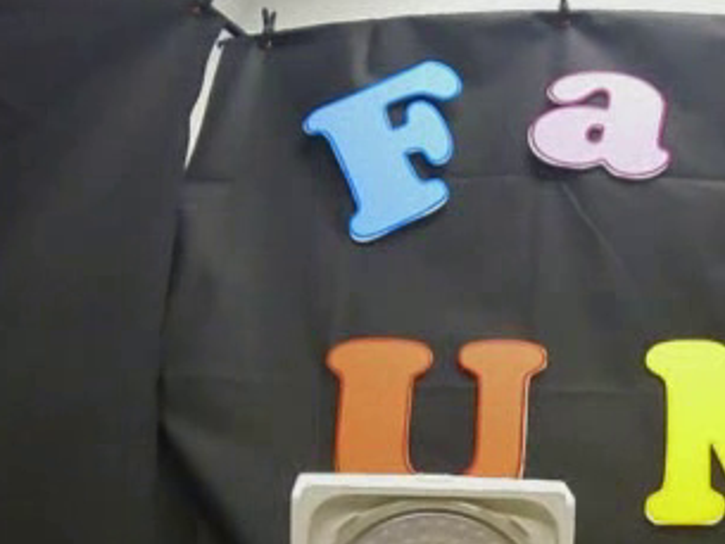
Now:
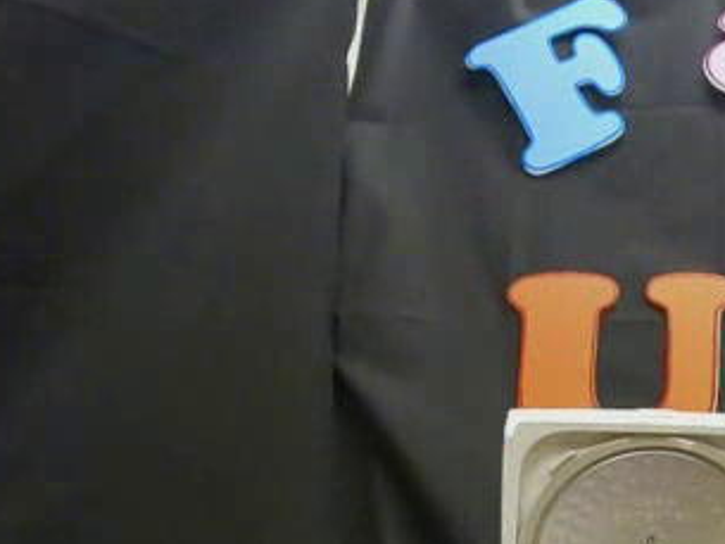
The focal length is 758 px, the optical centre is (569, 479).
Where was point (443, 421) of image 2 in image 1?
[261, 480]
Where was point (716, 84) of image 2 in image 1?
[539, 153]
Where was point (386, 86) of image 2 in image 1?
[226, 149]
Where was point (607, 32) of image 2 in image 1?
[440, 99]
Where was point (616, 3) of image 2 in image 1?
[453, 70]
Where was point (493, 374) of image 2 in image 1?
[310, 435]
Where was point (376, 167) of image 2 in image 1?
[209, 229]
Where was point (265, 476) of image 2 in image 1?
[92, 529]
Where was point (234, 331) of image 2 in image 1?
[66, 387]
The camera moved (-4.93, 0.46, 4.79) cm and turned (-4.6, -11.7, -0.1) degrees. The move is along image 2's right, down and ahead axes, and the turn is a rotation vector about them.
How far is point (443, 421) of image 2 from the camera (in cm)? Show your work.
In image 1: (261, 480)
Lens distortion: too large to triangulate
Estimated depth: about 102.5 cm
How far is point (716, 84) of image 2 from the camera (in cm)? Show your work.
In image 1: (539, 153)
Lens distortion: too large to triangulate
Estimated depth: about 95.0 cm
